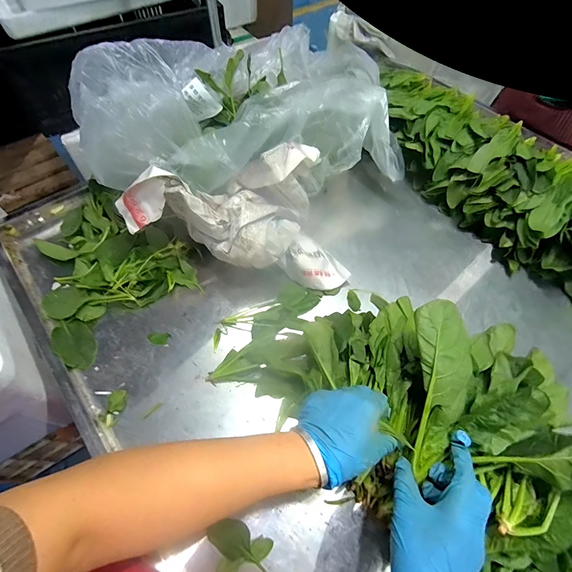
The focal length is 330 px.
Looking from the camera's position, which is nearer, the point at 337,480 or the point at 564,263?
the point at 337,480

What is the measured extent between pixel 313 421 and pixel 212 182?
39.8 cm

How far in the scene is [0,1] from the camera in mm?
819

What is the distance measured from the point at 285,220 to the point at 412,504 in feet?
1.253

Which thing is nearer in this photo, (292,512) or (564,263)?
(292,512)

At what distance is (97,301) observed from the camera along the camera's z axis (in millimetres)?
527

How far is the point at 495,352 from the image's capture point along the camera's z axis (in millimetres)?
389

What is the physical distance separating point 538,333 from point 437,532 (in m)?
0.407

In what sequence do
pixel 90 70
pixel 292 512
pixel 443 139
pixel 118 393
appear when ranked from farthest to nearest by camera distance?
pixel 443 139
pixel 90 70
pixel 118 393
pixel 292 512

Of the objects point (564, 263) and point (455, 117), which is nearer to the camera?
point (564, 263)

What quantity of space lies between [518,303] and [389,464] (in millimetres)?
385

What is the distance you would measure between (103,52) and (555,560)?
89.6cm

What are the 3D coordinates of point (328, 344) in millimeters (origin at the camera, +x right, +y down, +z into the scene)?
(56, 76, 428)

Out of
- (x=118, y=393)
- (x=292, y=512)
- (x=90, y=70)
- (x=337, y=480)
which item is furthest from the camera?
(x=90, y=70)

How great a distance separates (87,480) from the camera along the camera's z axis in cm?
23.7

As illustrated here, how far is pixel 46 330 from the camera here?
498mm

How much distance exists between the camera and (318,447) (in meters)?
0.303

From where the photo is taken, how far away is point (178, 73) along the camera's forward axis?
598mm

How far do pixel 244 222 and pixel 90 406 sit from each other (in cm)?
33.4

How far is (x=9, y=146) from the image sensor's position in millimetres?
1885

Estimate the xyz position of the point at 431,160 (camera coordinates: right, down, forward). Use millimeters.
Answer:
(280, -243, 631)

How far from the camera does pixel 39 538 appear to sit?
0.645 ft

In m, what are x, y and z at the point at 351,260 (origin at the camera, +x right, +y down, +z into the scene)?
(0.121, -0.047, 0.603)
